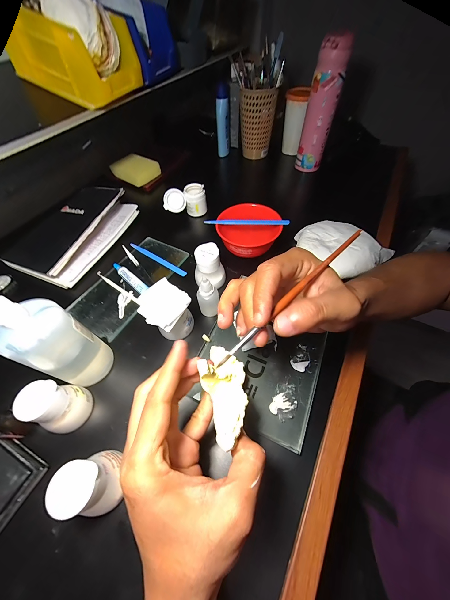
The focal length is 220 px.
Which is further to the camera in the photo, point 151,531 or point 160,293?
point 160,293

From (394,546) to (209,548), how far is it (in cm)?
37.7

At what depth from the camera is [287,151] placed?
0.60 metres

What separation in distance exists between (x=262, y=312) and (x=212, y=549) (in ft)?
0.47

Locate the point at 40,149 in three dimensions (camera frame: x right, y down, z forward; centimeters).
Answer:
(-36.5, -29.8, 43.7)

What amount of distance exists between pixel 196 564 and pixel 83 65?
530mm

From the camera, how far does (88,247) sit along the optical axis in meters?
0.41

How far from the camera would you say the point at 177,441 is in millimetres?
181

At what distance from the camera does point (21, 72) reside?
0.34 meters

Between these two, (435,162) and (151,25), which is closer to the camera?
(151,25)

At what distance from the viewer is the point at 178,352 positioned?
17.4 centimetres

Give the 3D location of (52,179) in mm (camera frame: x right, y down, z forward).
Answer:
(-366, -256, 468)

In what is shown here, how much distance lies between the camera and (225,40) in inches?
20.60

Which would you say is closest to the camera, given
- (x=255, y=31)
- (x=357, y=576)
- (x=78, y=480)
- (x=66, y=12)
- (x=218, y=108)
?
(x=78, y=480)

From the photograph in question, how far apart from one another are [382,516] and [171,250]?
1.825ft

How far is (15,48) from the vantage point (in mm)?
317

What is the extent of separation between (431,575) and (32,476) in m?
0.45

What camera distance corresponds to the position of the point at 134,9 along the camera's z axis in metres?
0.36

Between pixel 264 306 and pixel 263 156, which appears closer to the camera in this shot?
pixel 264 306

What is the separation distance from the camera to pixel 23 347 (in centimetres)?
19.1

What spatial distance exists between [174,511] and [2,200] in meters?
0.61

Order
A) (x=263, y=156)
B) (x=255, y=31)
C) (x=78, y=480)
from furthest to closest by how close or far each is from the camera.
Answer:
(x=255, y=31)
(x=263, y=156)
(x=78, y=480)

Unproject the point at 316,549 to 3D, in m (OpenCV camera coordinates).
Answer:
(0.081, 0.220, 0.194)
